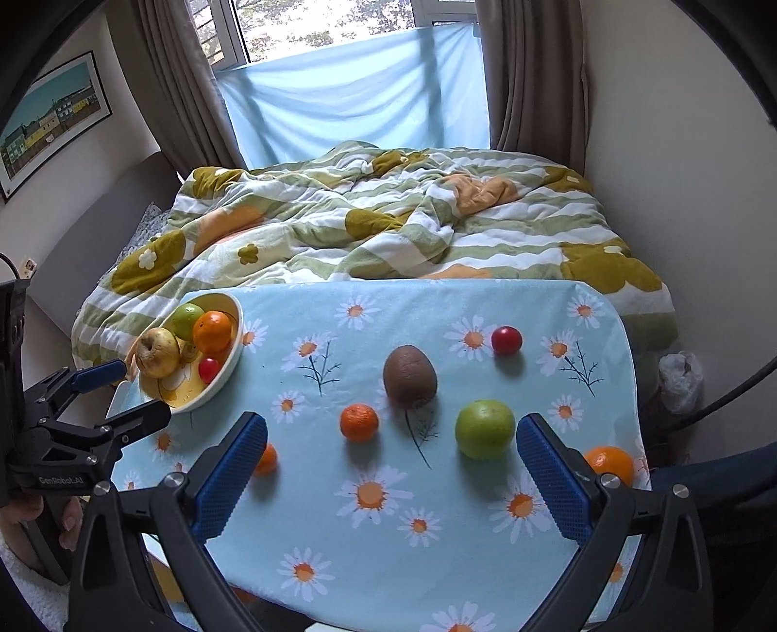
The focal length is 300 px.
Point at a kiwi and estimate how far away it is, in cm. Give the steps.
Pixel: (409, 376)
Opposite edges: (384, 387), (433, 367)
Span in pixels = √((433 − 384)² + (387 − 367)²) = 53 px
Physical span ≈ 4.9 cm
Depth = focal length × physical span ÷ span in pixels = 300 × 4.9 ÷ 53 = 27.7 cm
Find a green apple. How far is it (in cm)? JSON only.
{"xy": [484, 429], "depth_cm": 21.8}
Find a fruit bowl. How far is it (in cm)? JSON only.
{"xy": [231, 360], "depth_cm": 31.1}
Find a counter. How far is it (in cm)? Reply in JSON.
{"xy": [437, 559], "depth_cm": 19.4}
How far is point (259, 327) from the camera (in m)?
0.382
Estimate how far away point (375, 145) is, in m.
1.300
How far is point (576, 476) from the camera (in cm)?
6.9
